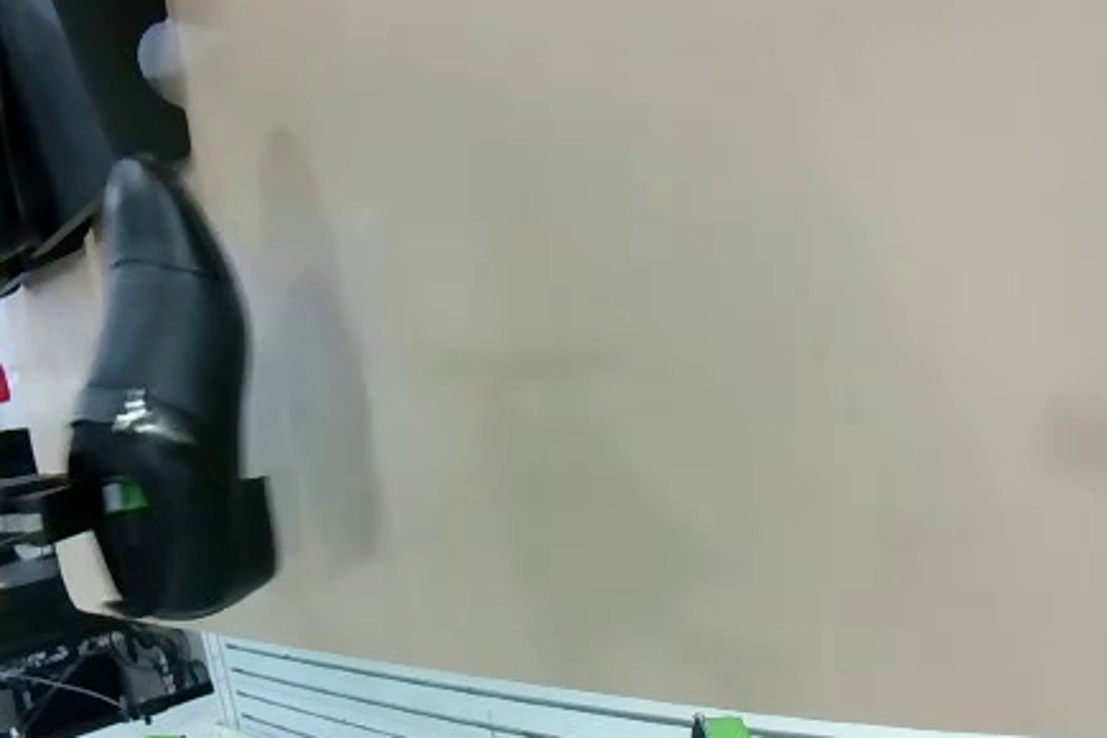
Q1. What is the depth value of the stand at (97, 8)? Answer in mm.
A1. In this image, the depth of the stand at (97, 8) is roughly 592 mm.

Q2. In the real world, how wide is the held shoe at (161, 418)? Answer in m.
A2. Width-wise, the held shoe at (161, 418) comes in at 0.095 m.

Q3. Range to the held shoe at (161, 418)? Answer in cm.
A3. Looking through the camera, the held shoe at (161, 418) is about 48.4 cm away.

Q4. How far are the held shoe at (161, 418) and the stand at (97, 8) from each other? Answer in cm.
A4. The stand at (97, 8) lies at a distance from the held shoe at (161, 418) of about 34.8 cm.

